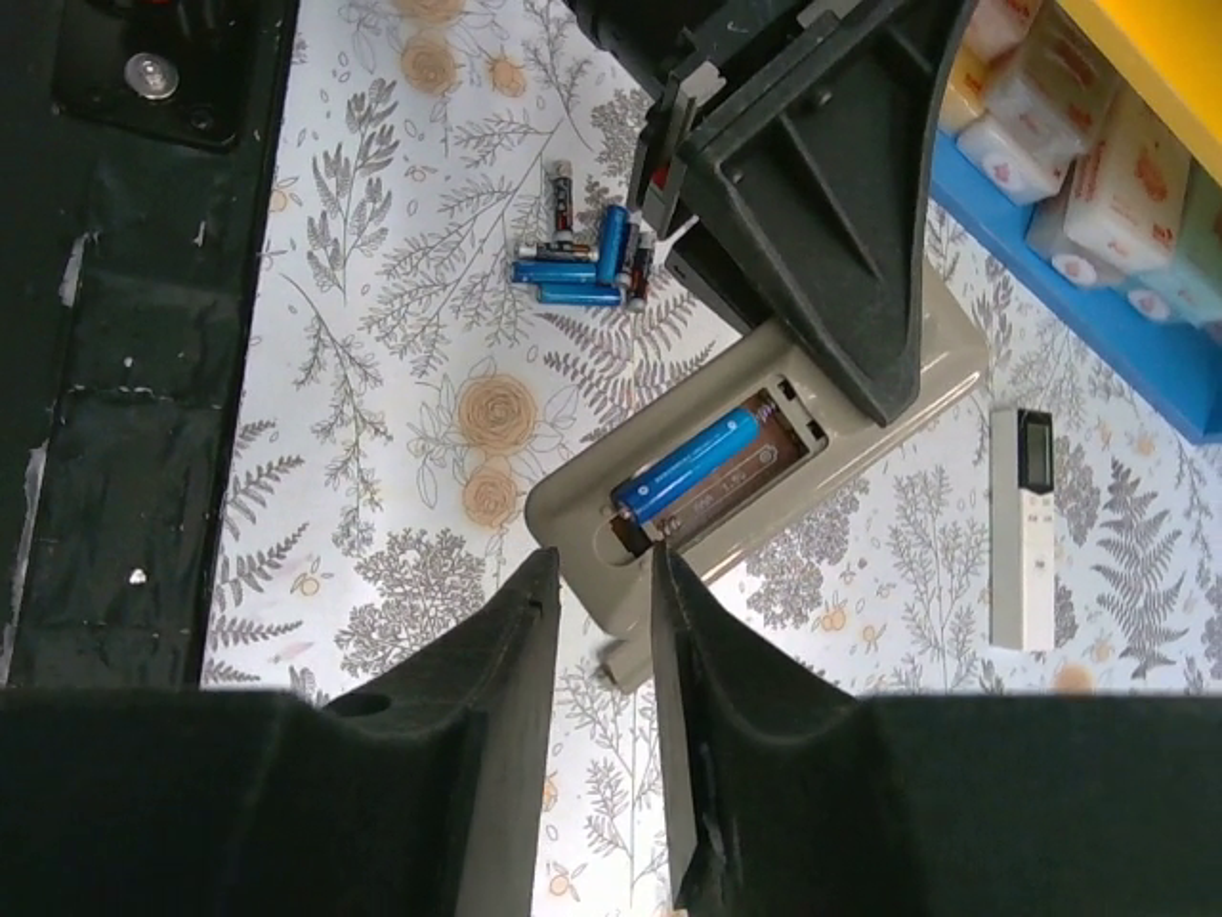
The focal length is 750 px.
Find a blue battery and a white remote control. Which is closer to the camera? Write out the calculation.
Blue battery: pixel (659, 486), depth ≈ 19.2 cm
White remote control: pixel (1024, 501), depth ≈ 46.1 cm
Compare the depths: 19.2 < 46.1
Closer: blue battery
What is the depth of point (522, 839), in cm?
9.1
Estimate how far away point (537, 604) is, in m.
0.111
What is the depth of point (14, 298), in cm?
29.7
